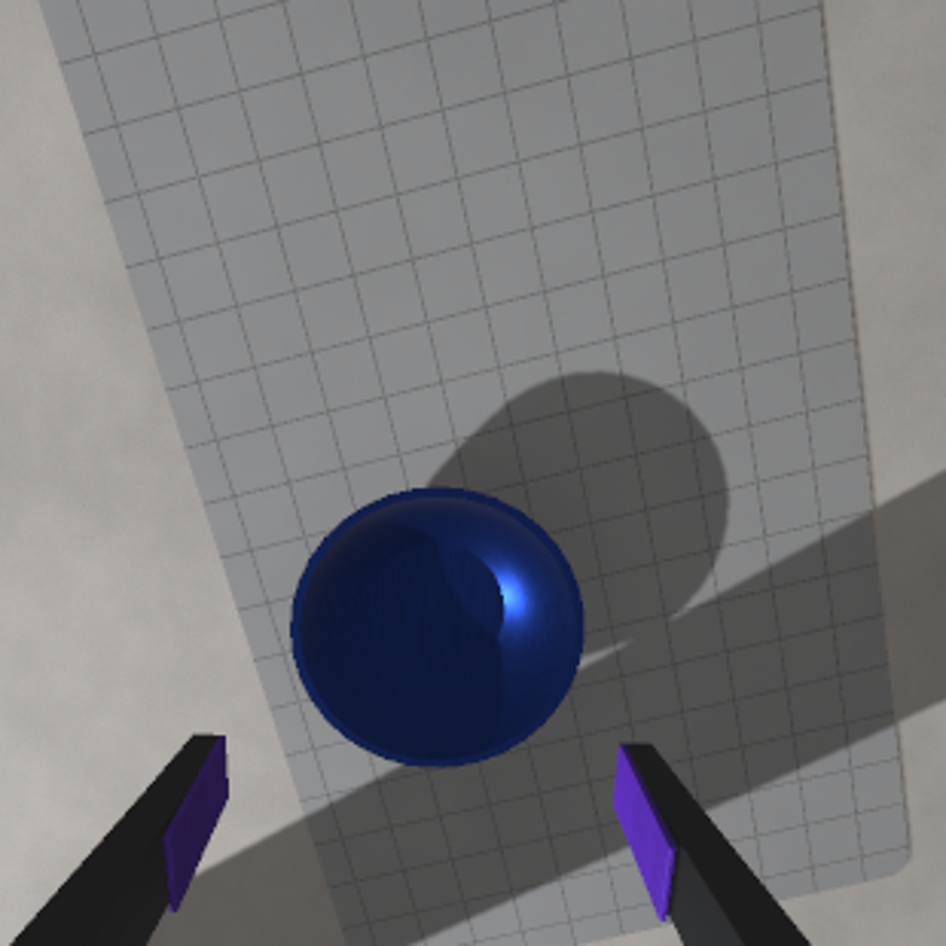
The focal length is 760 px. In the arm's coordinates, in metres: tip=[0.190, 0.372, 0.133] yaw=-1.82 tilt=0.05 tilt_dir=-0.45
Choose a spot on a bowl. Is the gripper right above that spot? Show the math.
Bowl: pixel (437, 627)
Where the gripper would land: (422, 591)
Gap right in the image ~ 0.005 m
Gap up in the image ~ -0.013 m
Image right, in the arm's axes = (cos(yaw), sin(yaw)) = (cos(-1.82), sin(-1.82)) = (-0.247, -0.969)
Image up, in the arm's axes = (-sin(yaw), cos(yaw)) = (0.969, -0.247)
Move = gap right * image right + gap up * image up = 0.005 * (-0.247, -0.969) + (-0.013) * (0.969, -0.247) = (-0.014, -0.002) m
New position = tip + move = (0.190, 0.372) + (-0.014, -0.002) = (0.176, 0.370) m
Distance to move = sqrt((-0.014)**2 + (-0.002)**2) = 0.014 m
Lined up (within 0.02 m)? 0.014 < 0.02, so yes
